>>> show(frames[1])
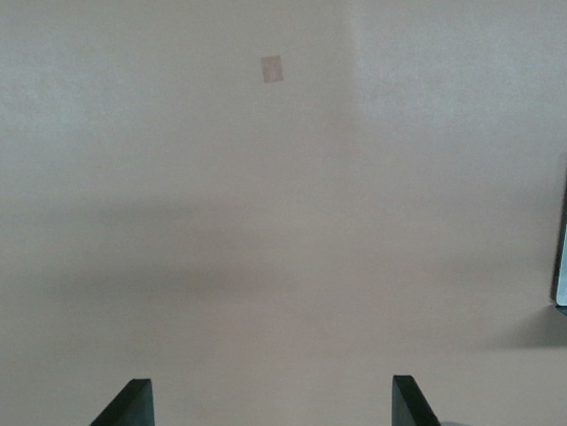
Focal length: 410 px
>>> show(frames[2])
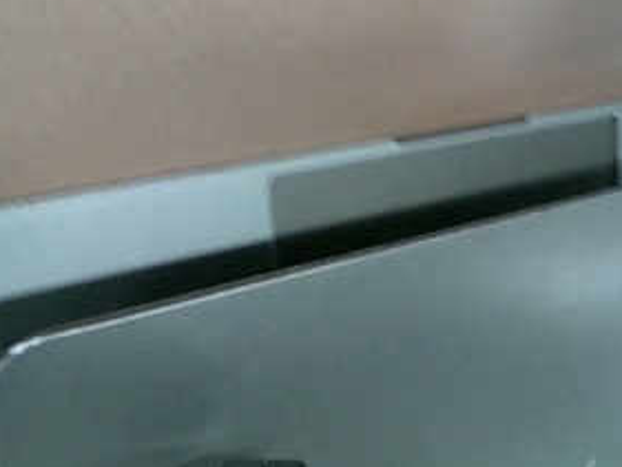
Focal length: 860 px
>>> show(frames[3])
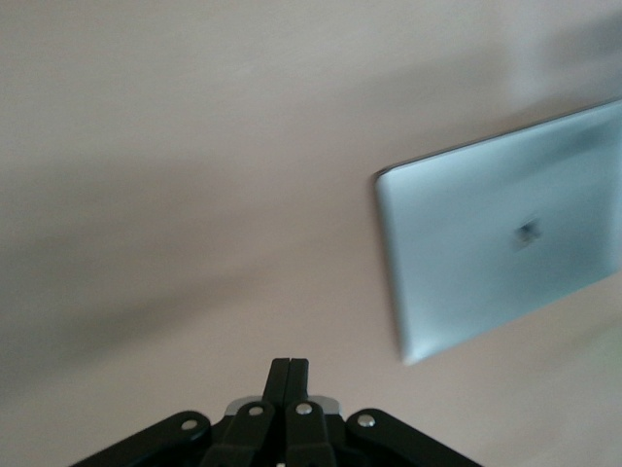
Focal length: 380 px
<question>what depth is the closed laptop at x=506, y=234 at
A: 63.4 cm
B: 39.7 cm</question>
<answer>B</answer>
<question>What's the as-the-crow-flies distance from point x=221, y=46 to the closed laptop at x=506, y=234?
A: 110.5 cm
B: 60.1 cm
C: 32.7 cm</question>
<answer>C</answer>
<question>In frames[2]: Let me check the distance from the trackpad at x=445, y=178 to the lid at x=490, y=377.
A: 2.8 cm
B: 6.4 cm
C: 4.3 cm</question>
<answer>B</answer>
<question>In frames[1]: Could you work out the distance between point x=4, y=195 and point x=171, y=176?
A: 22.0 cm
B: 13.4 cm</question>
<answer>A</answer>
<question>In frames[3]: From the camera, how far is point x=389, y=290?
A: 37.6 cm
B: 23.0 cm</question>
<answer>A</answer>
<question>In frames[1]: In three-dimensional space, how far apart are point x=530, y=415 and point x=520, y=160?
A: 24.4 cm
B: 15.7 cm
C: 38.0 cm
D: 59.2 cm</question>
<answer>C</answer>
